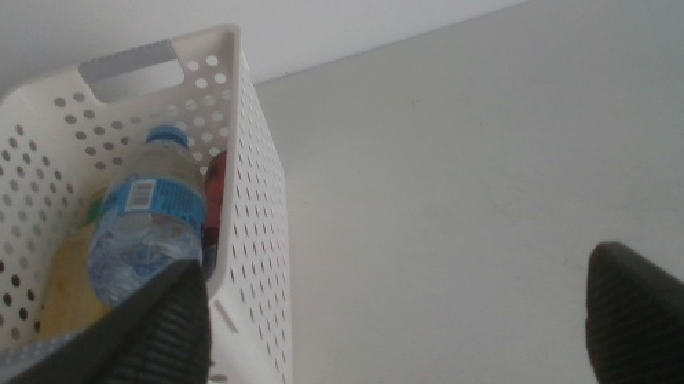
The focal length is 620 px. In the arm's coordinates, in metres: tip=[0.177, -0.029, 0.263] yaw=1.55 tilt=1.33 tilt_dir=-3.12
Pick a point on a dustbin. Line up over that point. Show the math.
Dustbin: at (253, 205)
Going straight down, the gripper lands: below the picture
Error right in the picture ≈ -0.114 m
Error up in the picture ≈ 0.204 m
Picture right, in the arm's axes = (cos(yaw), sin(yaw)) = (cos(1.55), sin(1.55)) = (0.021, 1.000)
Picture up, in the arm's axes = (-sin(yaw), cos(yaw)) = (-1.000, 0.021)
Move = error right × picture right + error up × picture up = -0.114 × (0.021, 1.000) + 0.204 × (-1.000, 0.021) = (-0.206, -0.110) m
Goal = tip + move = (0.177, -0.029) + (-0.206, -0.110) = (-0.029, -0.139) m
Distance to move = √((-0.206)² + (-0.110)²) = 0.234 m
Lined up before the move (within 0.02 m)? 0.234 ≥ 0.02, so no
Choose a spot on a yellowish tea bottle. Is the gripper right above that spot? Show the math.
Yellowish tea bottle: at (72, 293)
Going straight down, the gripper lands: below the picture
Error right in the picture ≈ -0.268 m
Error up in the picture ≈ 0.214 m
Picture right, in the arm's axes = (cos(yaw), sin(yaw)) = (cos(1.55), sin(1.55)) = (0.021, 1.000)
Picture up, in the arm's axes = (-sin(yaw), cos(yaw)) = (-1.000, 0.021)
Move = error right × picture right + error up × picture up = -0.268 × (0.021, 1.000) + 0.214 × (-1.000, 0.021) = (-0.220, -0.264) m
Goal = tip + move = (0.177, -0.029) + (-0.220, -0.264) = (-0.043, -0.293) m
Distance to move = √((-0.220)² + (-0.264)²) = 0.344 m
Lined up (within 0.02 m)? 0.344 ≥ 0.02, so no
